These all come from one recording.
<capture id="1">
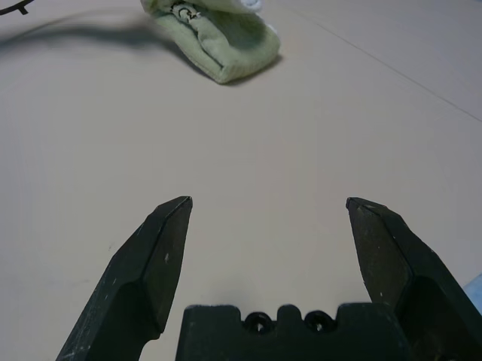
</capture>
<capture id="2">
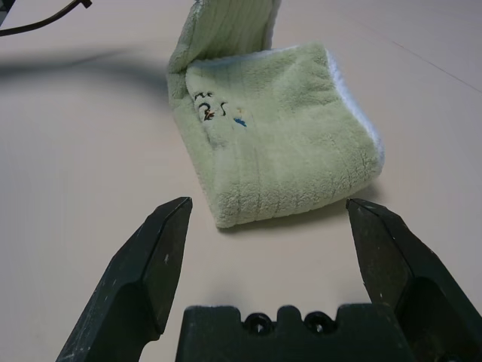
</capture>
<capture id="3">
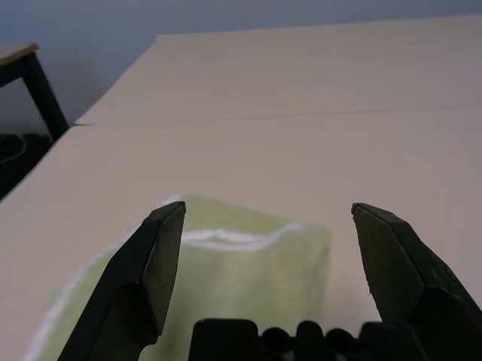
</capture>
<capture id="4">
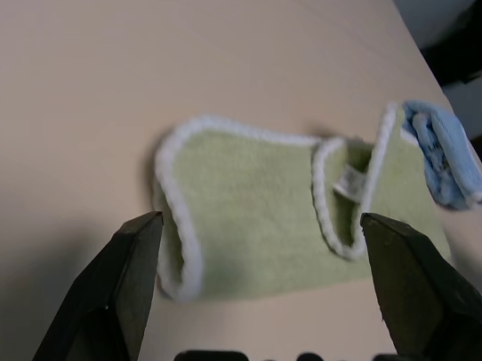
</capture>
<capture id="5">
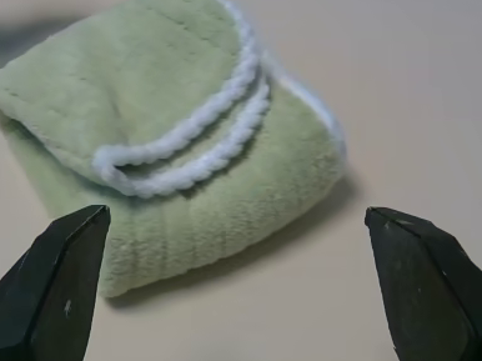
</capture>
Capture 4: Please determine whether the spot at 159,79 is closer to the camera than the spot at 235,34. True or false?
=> True
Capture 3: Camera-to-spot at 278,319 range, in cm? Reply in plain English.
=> Estimated at 19.5 cm.
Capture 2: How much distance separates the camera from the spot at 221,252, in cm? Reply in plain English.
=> About 17.0 cm from the camera.
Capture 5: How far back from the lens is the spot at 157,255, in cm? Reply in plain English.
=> It's about 17.4 cm away.
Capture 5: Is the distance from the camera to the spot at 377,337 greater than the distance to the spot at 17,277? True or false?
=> True
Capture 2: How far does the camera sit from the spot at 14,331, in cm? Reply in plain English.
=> Roughly 13.1 cm.
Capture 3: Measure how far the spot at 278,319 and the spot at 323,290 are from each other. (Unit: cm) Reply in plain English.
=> It's about 4.0 cm.
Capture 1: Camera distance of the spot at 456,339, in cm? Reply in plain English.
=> About 6.5 cm.
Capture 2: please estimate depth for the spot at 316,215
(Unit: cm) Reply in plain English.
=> 19.8 cm, roughly.
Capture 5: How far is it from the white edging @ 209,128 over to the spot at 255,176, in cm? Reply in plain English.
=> My estimate is 2.7 cm.
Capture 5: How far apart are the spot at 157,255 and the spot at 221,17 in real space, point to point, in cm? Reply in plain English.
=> Somewhere around 10.4 cm.
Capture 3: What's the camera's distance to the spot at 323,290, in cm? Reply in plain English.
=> 21.1 cm.
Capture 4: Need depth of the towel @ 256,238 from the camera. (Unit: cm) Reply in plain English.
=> Looks like 21.8 cm.
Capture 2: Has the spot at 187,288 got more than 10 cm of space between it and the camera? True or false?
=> True
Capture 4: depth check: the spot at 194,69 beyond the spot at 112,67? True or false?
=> True
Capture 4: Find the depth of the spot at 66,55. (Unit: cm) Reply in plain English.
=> Approximately 19.6 cm.
